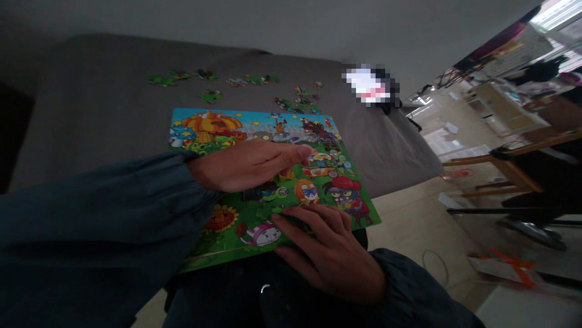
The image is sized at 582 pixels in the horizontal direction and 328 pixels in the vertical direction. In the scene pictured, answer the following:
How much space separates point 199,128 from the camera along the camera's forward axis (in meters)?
0.236

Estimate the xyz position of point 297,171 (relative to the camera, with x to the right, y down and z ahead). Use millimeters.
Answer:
(3, 15, 244)

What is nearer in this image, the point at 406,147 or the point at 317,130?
the point at 317,130

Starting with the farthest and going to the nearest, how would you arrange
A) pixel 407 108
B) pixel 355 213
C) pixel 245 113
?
pixel 407 108, pixel 245 113, pixel 355 213

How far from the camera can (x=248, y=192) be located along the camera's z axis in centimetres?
20.9

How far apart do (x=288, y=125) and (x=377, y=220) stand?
0.271 metres

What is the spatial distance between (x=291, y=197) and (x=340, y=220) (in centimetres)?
7.7

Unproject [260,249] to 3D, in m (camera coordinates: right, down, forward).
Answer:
(-0.042, 0.137, 0.178)

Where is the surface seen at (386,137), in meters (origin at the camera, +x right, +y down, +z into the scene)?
(0.223, -0.089, 0.356)

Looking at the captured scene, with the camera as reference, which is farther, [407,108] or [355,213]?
[407,108]

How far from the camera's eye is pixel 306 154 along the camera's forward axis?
5.83 inches

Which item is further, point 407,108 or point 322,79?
point 407,108

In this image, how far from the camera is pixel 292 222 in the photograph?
191mm

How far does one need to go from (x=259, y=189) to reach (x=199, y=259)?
118mm

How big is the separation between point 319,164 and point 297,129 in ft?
0.342

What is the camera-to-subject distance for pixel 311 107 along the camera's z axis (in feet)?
1.104

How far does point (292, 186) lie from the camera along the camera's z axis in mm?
229

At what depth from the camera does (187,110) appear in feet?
0.808

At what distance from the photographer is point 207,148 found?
222 millimetres

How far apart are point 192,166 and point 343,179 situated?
0.222 m

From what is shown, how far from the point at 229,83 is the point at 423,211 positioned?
1.677m

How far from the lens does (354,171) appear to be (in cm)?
27.4

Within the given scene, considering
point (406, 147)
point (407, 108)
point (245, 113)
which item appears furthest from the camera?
point (407, 108)
